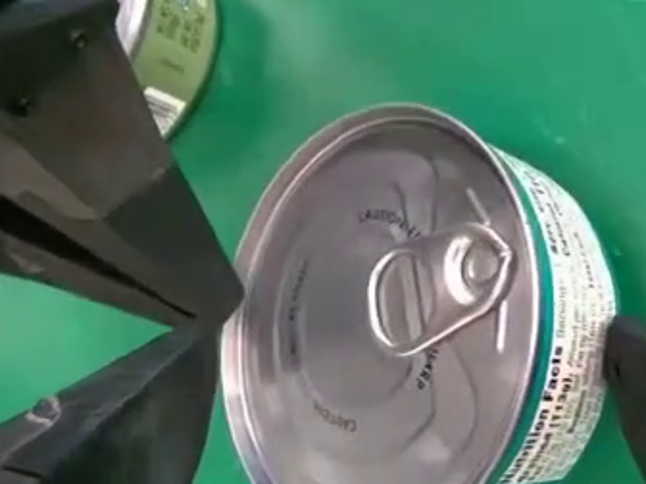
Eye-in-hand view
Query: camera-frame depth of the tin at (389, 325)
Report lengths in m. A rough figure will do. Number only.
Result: 0.12
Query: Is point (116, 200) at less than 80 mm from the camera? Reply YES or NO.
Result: NO
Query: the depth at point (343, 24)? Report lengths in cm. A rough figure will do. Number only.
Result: 19
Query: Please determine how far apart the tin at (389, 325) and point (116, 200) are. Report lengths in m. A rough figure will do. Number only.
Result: 0.06
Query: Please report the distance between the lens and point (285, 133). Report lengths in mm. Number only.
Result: 197
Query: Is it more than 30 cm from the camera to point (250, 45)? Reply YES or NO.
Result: NO
